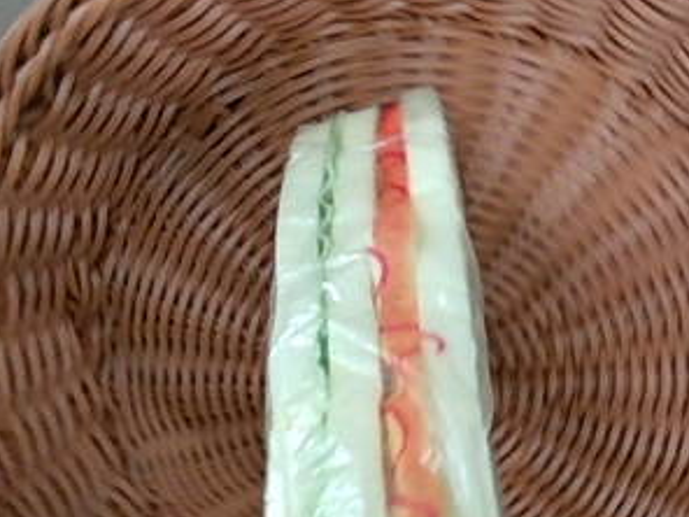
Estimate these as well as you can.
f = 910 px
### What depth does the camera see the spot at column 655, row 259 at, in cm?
Around 27.2 centimeters.

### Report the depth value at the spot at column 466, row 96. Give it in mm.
Somewhere near 271 millimeters.

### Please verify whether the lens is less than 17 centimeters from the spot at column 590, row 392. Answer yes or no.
no

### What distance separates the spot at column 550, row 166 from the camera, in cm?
Roughly 27.2 centimeters from the viewpoint.

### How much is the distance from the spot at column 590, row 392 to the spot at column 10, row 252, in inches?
Approximately 7.2 inches.

